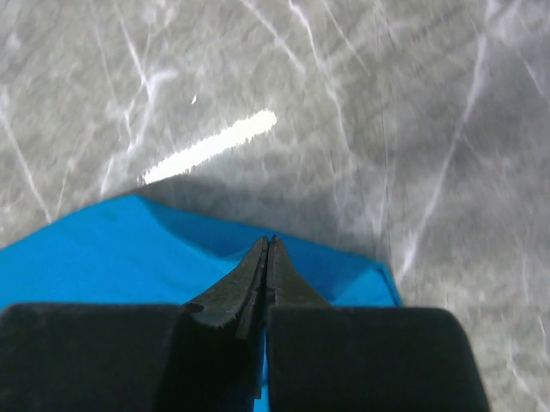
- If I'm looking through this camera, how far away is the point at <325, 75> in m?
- 0.168 m
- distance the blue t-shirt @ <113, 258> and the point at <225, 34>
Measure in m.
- 0.173 m
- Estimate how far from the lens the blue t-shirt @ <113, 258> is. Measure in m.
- 0.244 m
